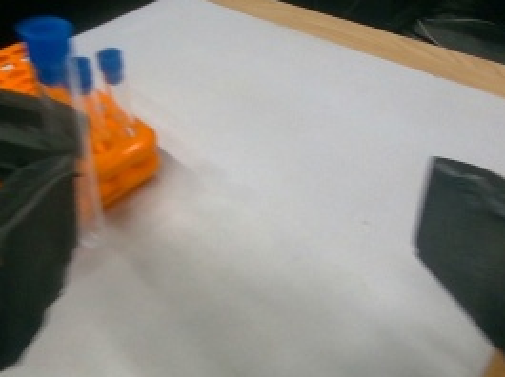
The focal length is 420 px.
Is the blue cap near (x=44, y=31) positioned nearer to the camera than the orange rack near (x=126, y=151), or farther away from it? Choose closer or farther.
A. farther
B. closer
Answer:
B
With respect to the picture, does the orange rack near (x=126, y=151) head down or up to reach the blue cap near (x=44, y=31)?
A. up
B. down
Answer:
A
Is the blue cap near (x=44, y=31) over 2.8 centimetres across?
A. No
B. Yes
Answer:
A
